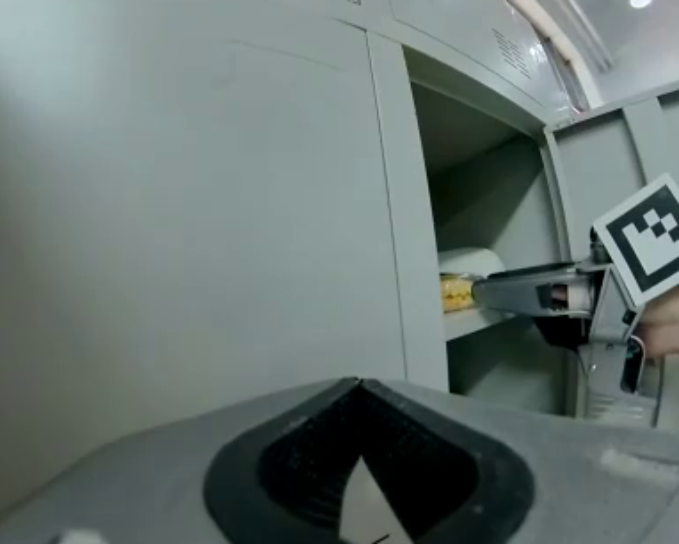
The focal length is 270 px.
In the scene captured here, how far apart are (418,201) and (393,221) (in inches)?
0.91

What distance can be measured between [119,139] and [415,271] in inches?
5.69

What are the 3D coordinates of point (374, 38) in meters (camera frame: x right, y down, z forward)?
(0.021, -0.156, 0.140)

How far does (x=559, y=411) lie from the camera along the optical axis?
0.992 ft

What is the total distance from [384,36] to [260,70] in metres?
0.10

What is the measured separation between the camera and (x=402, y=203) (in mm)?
137

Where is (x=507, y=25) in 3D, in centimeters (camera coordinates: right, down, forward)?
(24.1, -35.4, 25.2)

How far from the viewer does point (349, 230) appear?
4.77 inches

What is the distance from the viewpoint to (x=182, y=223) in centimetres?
8.9

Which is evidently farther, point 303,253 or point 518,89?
point 518,89

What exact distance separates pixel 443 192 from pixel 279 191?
17.97 inches

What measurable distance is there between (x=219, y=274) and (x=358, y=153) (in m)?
0.09

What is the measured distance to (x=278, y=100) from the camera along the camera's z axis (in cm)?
10.9

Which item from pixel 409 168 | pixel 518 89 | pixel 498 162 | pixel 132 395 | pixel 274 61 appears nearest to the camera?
pixel 132 395

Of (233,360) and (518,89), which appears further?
(518,89)

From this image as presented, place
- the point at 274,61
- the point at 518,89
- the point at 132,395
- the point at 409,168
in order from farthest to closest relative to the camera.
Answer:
the point at 518,89
the point at 409,168
the point at 274,61
the point at 132,395

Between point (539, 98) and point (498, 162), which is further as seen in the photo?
point (498, 162)

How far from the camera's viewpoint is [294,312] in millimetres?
107

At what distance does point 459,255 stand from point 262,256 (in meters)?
0.35

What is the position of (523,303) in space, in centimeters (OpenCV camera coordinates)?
(15.4, 2.9, 19.8)

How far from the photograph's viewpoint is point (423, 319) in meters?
0.14

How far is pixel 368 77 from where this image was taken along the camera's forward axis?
0.440 ft

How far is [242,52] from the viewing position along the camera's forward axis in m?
0.10
